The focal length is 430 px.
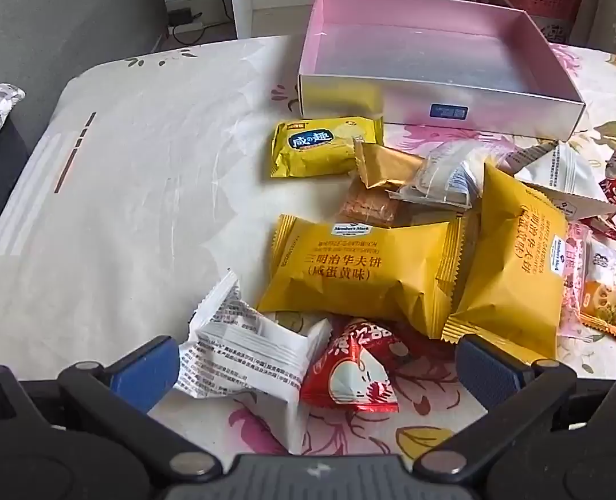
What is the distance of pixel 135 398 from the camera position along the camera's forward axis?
106mm

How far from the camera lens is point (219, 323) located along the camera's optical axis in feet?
0.710

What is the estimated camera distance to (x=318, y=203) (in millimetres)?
305

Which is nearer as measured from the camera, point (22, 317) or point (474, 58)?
point (22, 317)

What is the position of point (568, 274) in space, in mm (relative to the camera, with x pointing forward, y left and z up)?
(230, -161, -16)

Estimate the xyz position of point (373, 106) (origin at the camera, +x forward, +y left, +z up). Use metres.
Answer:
(0.338, -0.054, 0.119)

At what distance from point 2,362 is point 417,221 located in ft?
0.989

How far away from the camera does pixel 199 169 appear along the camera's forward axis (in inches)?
13.06

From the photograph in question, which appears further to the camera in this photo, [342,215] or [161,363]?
[342,215]

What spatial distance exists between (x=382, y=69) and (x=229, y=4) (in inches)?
35.87

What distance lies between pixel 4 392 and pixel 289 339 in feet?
0.486

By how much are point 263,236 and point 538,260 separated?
177 millimetres

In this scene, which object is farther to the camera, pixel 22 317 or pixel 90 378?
pixel 22 317

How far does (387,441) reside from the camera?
0.688 feet

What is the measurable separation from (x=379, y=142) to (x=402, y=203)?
0.246 feet

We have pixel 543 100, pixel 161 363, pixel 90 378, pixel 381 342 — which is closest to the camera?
pixel 90 378

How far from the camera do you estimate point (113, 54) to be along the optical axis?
0.736 m

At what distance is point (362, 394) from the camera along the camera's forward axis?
0.199 metres

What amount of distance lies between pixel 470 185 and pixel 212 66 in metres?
0.311

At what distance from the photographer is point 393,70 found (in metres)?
0.397

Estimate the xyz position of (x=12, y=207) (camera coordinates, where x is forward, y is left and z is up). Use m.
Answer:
(0.325, 0.274, 0.038)

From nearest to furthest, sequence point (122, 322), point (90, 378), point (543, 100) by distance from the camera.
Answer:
1. point (90, 378)
2. point (122, 322)
3. point (543, 100)

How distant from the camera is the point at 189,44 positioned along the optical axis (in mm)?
1058
